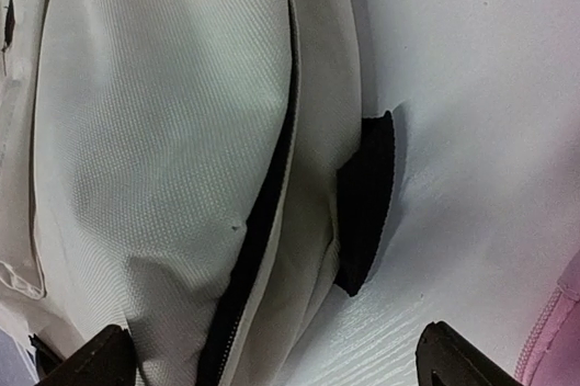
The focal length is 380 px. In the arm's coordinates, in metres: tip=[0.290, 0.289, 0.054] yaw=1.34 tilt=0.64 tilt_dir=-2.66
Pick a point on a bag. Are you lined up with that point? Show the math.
Bag: pixel (169, 177)
Where the gripper would land, going straight down: (343, 288)
Error right in the picture ≈ -0.029 m
Error up in the picture ≈ 0.046 m
Picture right, in the arm's axes = (cos(yaw), sin(yaw)) = (cos(1.34), sin(1.34)) = (0.229, 0.973)
Picture up, in the arm's axes = (-sin(yaw), cos(yaw)) = (-0.973, 0.229)
Move = error right × picture right + error up × picture up = -0.029 × (0.229, 0.973) + 0.046 × (-0.973, 0.229) = (-0.051, -0.018) m
Goal = tip + move = (0.290, 0.289) + (-0.051, -0.018) = (0.239, 0.271) m
Length of the move = √((-0.051)² + (-0.018)²) = 0.054 m
Lined up (within 0.02 m)? 0.054 ≥ 0.02, so no
